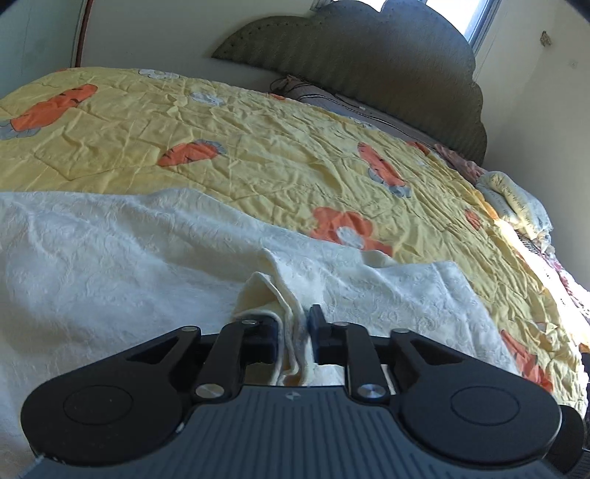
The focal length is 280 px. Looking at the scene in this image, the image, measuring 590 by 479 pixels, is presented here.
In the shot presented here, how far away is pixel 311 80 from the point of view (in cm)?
122.9

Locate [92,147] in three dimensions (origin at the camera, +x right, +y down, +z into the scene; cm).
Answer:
(-21.6, -10.8, 22.5)

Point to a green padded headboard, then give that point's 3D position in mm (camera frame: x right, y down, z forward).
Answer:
(369, 55), at (413, -1016, 1160)

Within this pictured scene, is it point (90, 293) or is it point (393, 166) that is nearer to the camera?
point (90, 293)

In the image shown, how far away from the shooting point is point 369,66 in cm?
120.9

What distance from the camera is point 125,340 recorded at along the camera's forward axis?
0.115 m

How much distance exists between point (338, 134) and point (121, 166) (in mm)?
454

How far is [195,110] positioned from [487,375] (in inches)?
18.55

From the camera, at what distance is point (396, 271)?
0.222 meters

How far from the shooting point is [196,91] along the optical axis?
1.524ft

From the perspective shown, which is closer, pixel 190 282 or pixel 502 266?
pixel 190 282

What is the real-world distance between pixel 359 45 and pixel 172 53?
3.092 feet

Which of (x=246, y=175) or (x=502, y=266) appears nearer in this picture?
(x=246, y=175)

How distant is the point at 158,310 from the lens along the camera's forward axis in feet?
0.453

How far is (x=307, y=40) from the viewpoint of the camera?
1068 mm

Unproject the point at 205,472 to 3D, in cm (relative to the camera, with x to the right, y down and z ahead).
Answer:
(-1.6, 4.1, 3.5)

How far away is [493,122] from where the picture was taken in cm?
159.1

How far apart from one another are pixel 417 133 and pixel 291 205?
5.313 feet

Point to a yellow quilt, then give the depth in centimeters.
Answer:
(258, 147), 35.3 centimeters
